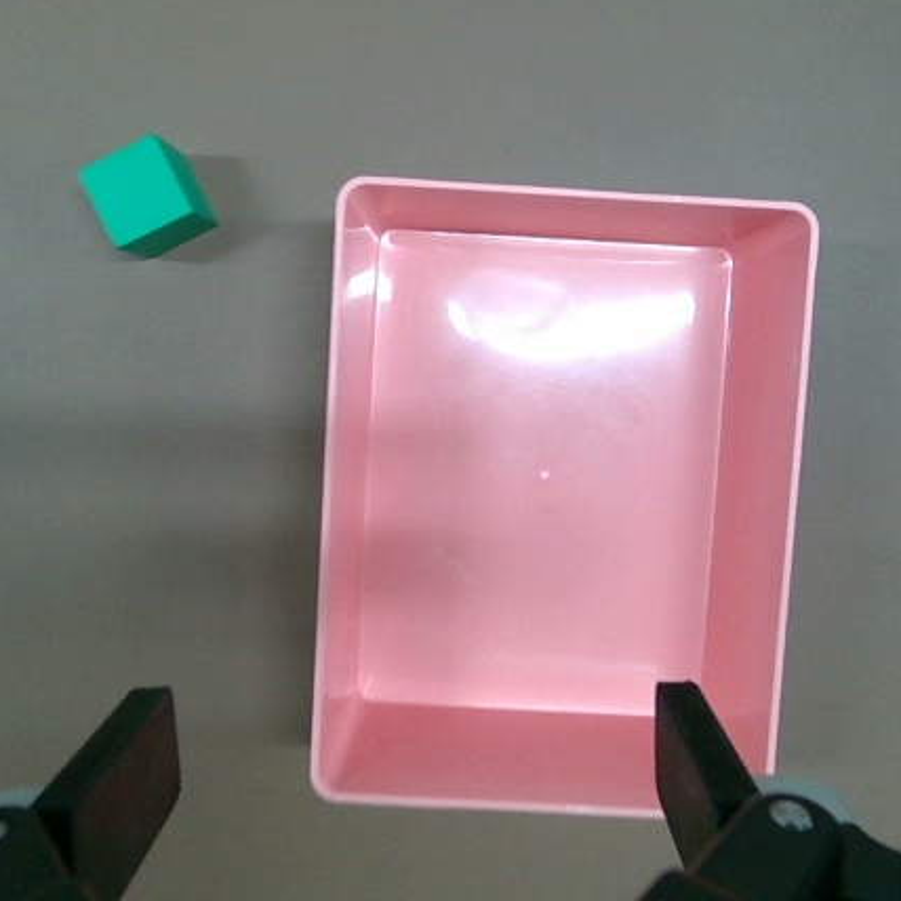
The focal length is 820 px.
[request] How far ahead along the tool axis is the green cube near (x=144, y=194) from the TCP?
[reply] 12.0 in
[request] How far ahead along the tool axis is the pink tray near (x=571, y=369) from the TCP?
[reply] 13.7 in
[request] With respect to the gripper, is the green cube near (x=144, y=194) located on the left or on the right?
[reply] left
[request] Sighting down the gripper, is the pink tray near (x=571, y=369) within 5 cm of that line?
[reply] no
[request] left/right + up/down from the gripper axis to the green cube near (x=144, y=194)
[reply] left 6.6 in, up 5.5 in
